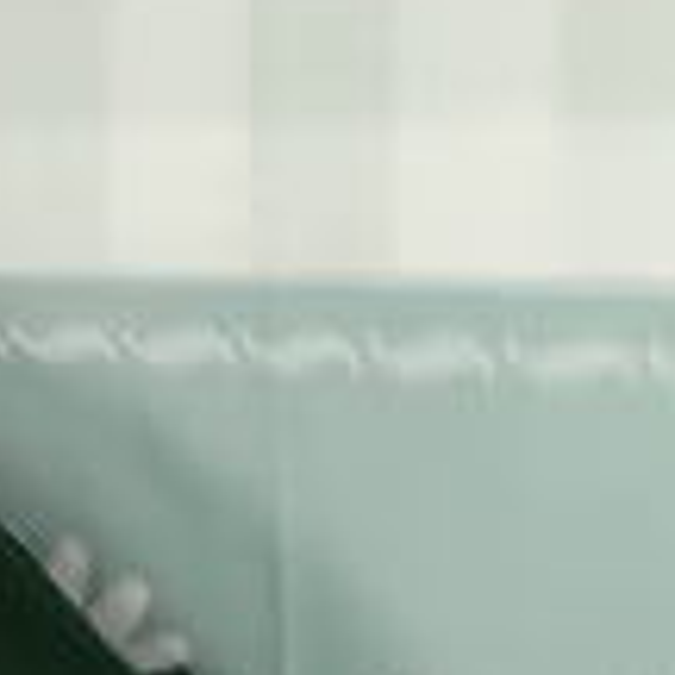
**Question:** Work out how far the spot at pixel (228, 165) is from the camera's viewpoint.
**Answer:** about 385 millimetres

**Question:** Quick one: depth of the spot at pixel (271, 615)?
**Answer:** about 393 millimetres

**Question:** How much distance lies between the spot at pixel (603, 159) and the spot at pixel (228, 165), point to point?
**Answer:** about 98 millimetres

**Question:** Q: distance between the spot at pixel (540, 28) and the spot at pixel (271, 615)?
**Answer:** about 169 millimetres

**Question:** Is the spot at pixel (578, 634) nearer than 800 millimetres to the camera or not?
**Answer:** yes

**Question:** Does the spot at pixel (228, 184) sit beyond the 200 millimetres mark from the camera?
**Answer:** yes

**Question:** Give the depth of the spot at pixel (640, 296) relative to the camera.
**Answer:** about 350 millimetres

